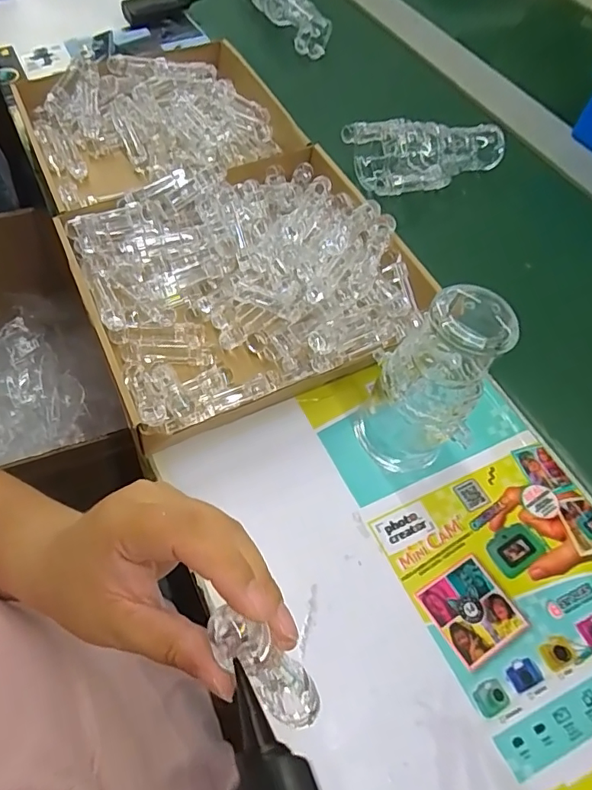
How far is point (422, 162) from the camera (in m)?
0.610
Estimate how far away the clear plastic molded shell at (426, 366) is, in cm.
38.9
